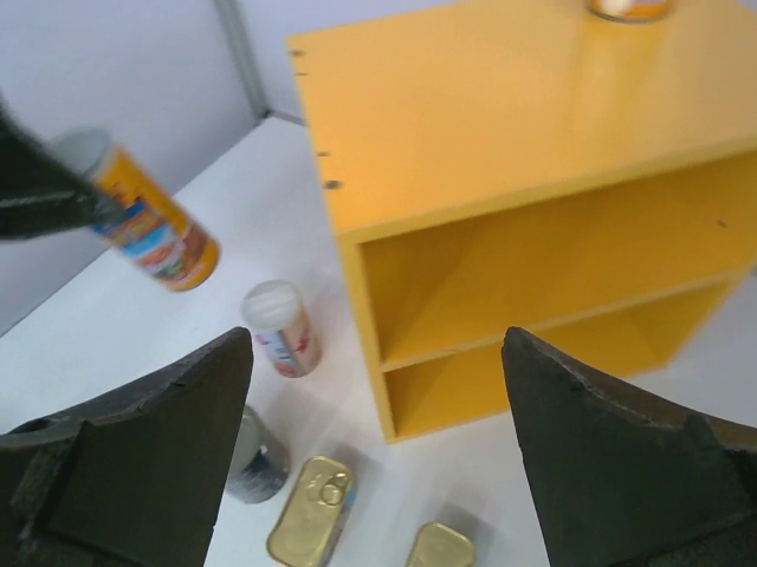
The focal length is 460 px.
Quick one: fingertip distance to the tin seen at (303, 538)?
36.1 centimeters
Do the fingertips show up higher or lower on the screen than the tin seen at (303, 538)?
higher
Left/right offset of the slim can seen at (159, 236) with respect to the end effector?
left: 17.4 centimeters
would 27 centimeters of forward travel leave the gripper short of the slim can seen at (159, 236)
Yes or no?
no
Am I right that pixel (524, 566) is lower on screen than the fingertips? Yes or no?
yes
